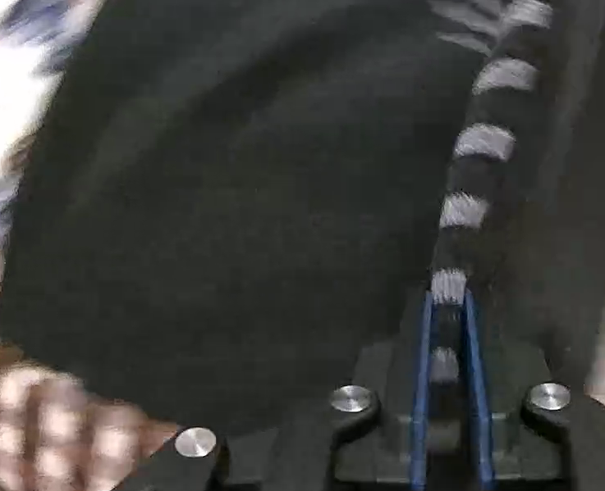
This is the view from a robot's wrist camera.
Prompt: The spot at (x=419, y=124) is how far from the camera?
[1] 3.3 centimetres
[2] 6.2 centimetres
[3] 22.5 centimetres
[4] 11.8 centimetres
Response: 3

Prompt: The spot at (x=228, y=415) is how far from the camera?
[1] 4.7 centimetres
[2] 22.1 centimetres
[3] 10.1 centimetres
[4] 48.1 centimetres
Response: 2

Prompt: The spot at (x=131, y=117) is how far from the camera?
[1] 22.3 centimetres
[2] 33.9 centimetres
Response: 1

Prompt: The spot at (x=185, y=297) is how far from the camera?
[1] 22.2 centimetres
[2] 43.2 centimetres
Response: 1

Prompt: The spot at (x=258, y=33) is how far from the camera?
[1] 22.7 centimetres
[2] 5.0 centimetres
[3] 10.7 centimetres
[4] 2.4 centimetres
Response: 1

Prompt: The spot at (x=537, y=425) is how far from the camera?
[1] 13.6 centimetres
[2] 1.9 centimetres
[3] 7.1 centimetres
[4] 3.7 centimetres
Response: 3

